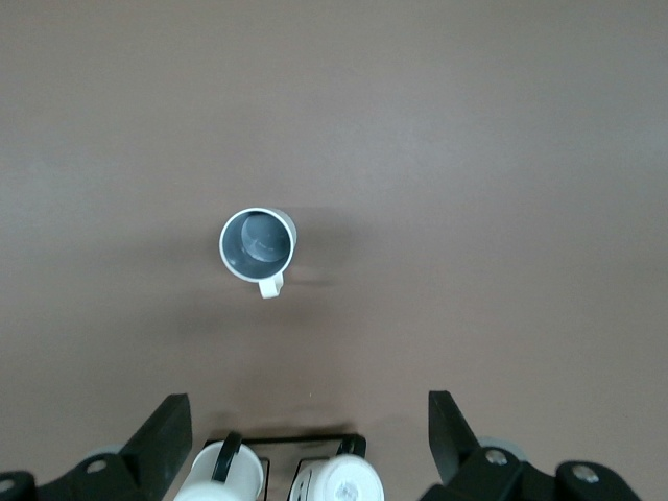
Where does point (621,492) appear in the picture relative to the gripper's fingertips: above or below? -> Below
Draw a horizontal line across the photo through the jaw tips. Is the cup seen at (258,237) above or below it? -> Above
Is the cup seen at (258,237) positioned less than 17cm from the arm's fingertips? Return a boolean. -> False
